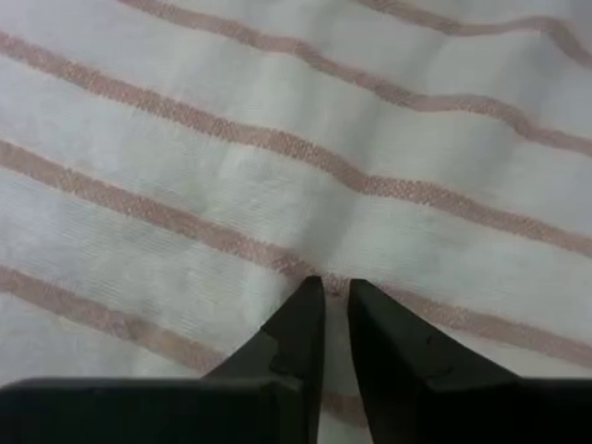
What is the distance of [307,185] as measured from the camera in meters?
0.108

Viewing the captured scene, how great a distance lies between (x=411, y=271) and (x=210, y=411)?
0.085 metres

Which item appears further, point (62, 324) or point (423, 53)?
point (423, 53)

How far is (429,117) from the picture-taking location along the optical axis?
12.2 cm

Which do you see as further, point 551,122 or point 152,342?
point 551,122

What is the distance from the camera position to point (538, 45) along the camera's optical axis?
130 mm

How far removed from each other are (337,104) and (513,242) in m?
0.066

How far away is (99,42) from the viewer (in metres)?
0.122

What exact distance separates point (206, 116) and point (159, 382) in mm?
92

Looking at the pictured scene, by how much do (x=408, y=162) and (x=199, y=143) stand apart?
61mm

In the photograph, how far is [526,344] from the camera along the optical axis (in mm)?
110

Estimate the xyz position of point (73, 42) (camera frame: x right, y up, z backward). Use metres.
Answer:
(-0.067, 0.054, -0.121)

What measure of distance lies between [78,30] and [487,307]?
147 millimetres

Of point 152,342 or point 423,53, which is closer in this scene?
point 152,342

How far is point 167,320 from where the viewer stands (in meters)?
0.099

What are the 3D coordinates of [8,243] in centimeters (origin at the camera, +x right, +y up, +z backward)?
(-7.4, -0.6, -10.2)

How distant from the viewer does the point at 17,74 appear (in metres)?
0.118

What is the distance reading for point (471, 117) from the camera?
121 mm

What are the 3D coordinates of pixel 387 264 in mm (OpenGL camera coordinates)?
(25, -12, -110)

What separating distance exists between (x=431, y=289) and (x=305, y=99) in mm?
65

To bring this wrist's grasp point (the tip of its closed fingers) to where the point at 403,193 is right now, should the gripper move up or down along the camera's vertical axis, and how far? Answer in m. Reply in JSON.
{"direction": "up", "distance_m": 0.028}

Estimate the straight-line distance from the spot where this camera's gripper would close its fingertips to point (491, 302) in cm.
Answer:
4.4

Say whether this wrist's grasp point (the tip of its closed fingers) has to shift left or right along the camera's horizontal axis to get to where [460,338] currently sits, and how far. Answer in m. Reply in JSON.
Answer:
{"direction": "right", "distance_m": 0.034}

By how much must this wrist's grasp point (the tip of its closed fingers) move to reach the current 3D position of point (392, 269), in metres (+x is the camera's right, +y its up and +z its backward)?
(0.015, 0.007, -0.001)

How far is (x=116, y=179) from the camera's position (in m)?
0.107
